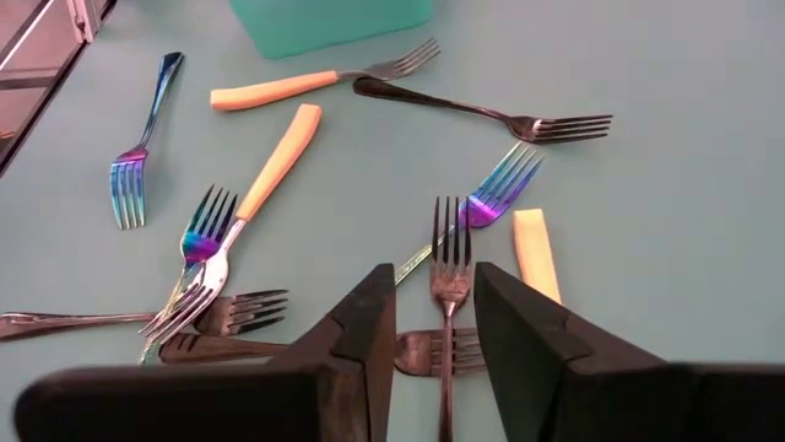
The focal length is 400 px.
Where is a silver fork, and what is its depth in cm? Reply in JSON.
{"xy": [247, 97], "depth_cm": 34.1}
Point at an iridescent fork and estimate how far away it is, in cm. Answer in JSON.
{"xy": [503, 186], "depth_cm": 27.2}
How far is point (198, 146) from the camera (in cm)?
33.3
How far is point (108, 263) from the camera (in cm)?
28.3
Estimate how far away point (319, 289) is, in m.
0.256
